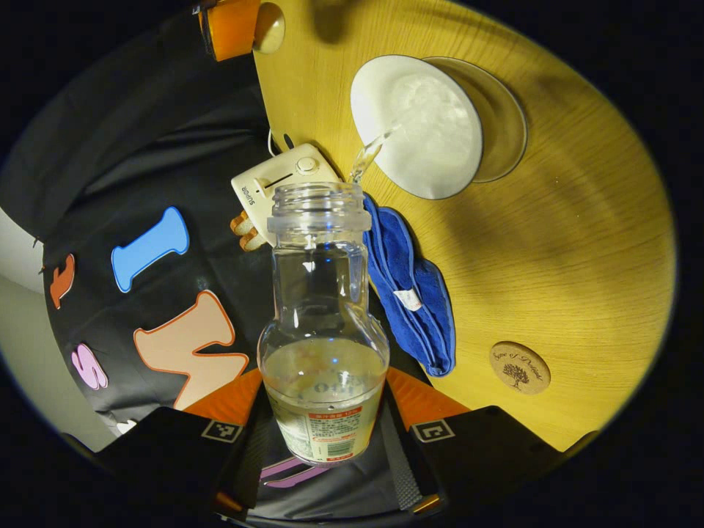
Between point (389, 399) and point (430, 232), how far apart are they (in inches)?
7.99

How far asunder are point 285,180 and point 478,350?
1.285 ft

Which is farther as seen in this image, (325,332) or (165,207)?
(165,207)

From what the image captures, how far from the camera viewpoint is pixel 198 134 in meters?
0.574

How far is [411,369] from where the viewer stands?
532 millimetres

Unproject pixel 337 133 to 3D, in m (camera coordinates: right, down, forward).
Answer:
(-0.015, -0.208, 0.281)

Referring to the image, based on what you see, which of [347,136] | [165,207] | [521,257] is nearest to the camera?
[521,257]

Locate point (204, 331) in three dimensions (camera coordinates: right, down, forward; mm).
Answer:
(-337, 178, 446)

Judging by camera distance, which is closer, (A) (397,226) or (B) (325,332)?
(B) (325,332)

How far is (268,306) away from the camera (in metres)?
0.496

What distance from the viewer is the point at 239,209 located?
54.8 cm

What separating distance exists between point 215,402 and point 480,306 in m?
0.250

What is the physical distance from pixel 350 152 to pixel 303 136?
0.574ft

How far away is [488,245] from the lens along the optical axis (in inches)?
6.96

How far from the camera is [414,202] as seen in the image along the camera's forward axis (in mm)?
241

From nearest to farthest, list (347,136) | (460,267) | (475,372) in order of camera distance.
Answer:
(460,267) < (347,136) < (475,372)

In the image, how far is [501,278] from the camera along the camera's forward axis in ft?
0.584

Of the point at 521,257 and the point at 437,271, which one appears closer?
the point at 521,257

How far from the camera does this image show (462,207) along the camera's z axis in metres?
0.181

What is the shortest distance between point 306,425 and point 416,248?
0.254 metres

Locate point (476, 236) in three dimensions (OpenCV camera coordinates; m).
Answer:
(0.110, -0.027, 0.185)

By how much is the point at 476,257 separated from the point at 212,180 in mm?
690

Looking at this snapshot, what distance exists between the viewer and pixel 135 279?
442 millimetres
